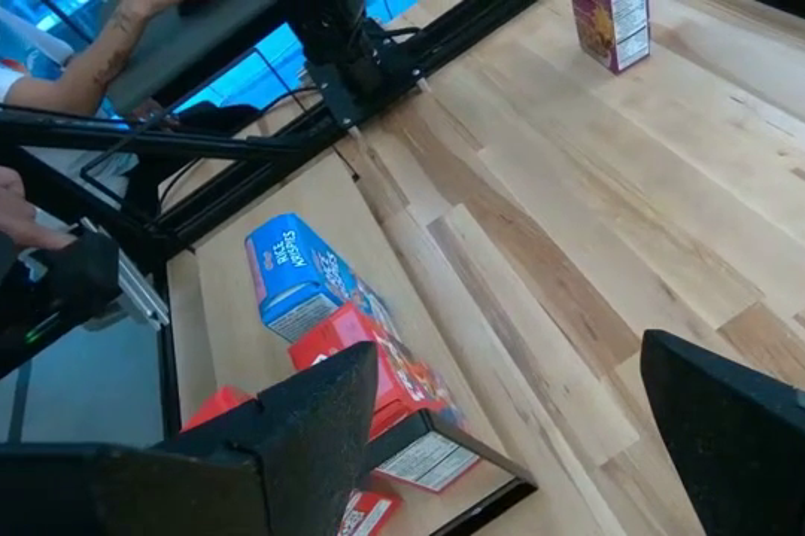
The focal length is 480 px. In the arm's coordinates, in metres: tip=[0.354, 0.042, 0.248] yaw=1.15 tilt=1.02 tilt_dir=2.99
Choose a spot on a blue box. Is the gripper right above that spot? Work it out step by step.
Blue box: pixel (306, 280)
Going straight down, the gripper lands at: (642, 511)
Gap right in the image ≈ -0.142 m
Gap up in the image ≈ 0.103 m
Image right, in the arm's axes = (cos(yaw), sin(yaw)) = (cos(1.15), sin(1.15)) = (0.408, 0.913)
Image up, in the arm's axes = (-sin(yaw), cos(yaw)) = (-0.913, 0.408)
Move = gap right × image right + gap up × image up = -0.142 × (0.408, 0.913) + 0.103 × (-0.913, 0.408) = (-0.152, -0.088) m
New position = tip + move = (0.354, 0.042) + (-0.152, -0.088) = (0.202, -0.046) m
Length of the move = √((-0.152)² + (-0.088)²) = 0.176 m
Lined up (within 0.02 m)? 0.176 ≥ 0.02, so no
